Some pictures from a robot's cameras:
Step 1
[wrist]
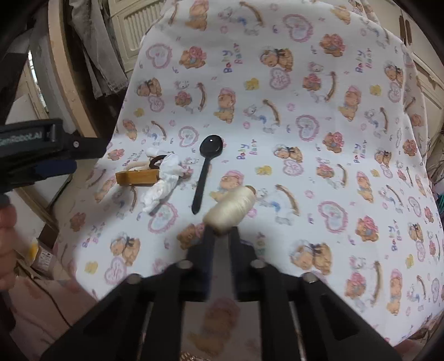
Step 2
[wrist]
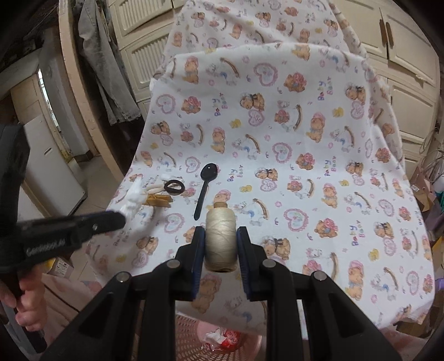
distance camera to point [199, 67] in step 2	207 millimeters
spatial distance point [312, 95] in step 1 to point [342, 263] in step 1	185 millimeters
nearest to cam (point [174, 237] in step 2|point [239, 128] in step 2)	Point [174, 237] in step 2
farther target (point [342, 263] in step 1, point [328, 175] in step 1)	Point [328, 175] in step 1
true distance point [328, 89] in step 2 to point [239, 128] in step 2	158 millimeters
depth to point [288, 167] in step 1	183 millimeters
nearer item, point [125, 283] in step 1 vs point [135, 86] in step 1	Point [125, 283] in step 1
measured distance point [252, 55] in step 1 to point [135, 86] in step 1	156 millimeters
